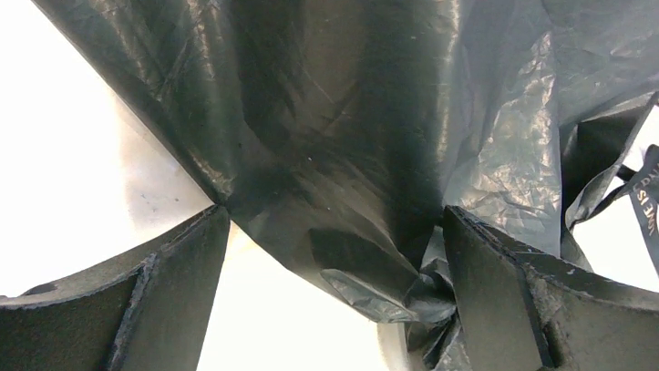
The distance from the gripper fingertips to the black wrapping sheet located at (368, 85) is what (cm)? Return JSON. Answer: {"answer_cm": 6}
